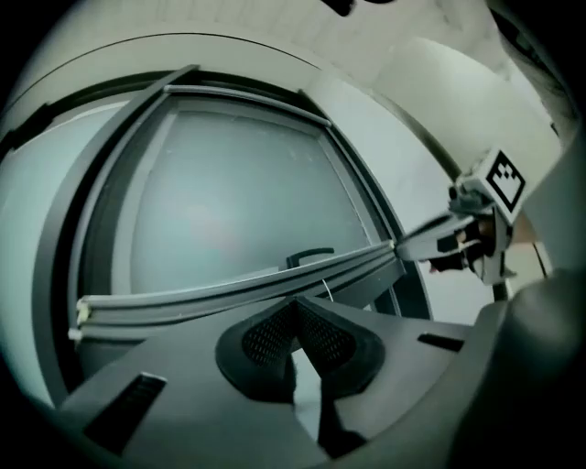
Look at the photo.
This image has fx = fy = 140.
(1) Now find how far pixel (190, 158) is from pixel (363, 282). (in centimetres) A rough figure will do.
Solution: Around 60 cm.
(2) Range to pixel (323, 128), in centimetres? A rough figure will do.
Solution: I'd say 68 cm.
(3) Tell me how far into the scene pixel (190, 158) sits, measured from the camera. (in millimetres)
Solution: That's 329 mm.
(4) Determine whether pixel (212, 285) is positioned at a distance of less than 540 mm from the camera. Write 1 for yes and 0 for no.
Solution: 1
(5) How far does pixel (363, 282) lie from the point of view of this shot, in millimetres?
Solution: Roughly 316 mm from the viewpoint.
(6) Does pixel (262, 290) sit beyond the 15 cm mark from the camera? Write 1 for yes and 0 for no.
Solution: 1
